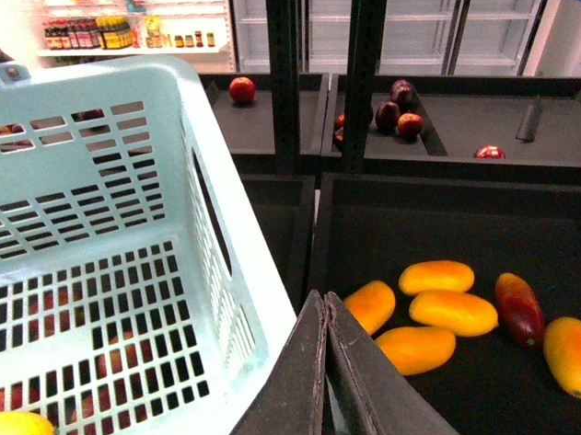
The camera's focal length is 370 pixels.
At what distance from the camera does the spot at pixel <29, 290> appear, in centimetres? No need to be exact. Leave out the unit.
37

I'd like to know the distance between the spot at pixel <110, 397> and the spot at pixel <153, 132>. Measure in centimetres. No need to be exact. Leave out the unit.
24

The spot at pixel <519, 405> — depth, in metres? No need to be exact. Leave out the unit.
0.46

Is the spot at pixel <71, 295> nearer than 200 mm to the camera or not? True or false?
false

